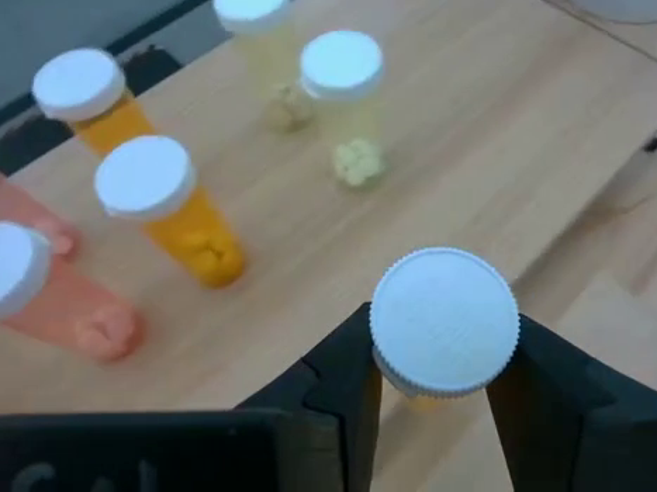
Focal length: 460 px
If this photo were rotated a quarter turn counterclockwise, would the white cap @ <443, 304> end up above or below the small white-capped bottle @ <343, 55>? Above.
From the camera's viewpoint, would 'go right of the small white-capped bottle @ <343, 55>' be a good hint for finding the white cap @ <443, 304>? Yes.
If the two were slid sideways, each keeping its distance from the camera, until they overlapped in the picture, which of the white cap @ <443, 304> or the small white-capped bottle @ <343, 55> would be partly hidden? The small white-capped bottle.
